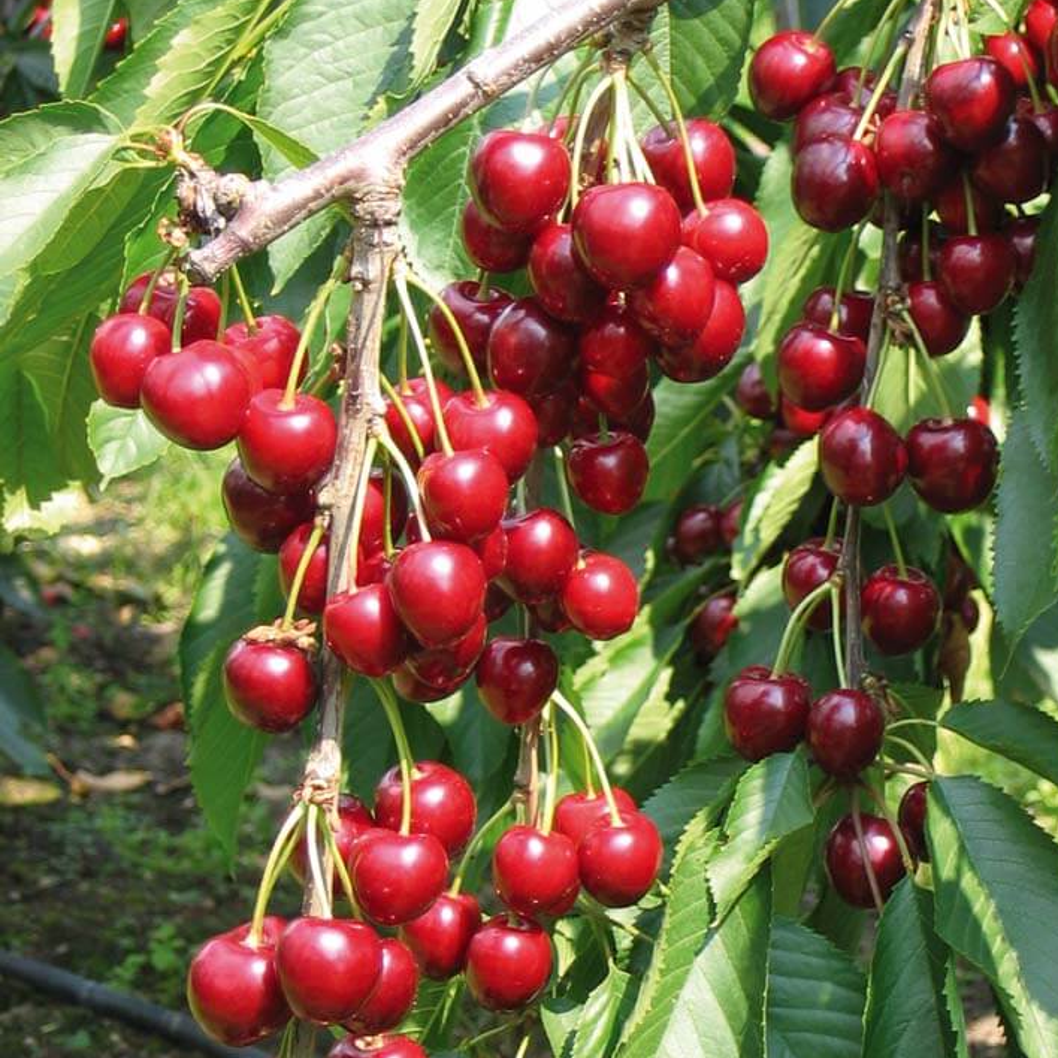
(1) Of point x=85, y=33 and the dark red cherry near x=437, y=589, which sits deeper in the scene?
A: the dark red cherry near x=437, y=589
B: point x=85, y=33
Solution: B: point x=85, y=33
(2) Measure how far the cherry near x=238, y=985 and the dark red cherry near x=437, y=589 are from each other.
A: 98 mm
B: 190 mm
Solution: A: 98 mm
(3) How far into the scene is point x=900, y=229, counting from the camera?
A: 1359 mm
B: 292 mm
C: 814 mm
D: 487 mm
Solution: C: 814 mm
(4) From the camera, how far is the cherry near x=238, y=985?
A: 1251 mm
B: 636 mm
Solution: B: 636 mm
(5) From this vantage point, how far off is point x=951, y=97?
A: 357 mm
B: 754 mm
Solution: B: 754 mm
